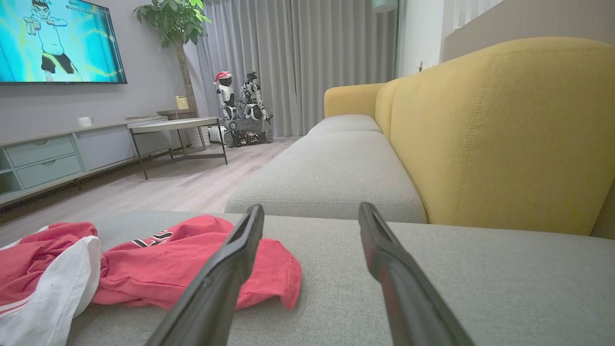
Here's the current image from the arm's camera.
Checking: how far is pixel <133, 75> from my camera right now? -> 2.60 m.
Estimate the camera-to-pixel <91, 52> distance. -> 2.07 m.
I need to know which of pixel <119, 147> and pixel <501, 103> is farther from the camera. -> Pixel <119, 147>.
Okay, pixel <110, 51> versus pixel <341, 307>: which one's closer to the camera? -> Pixel <341, 307>.
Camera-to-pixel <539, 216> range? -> 0.46 m.
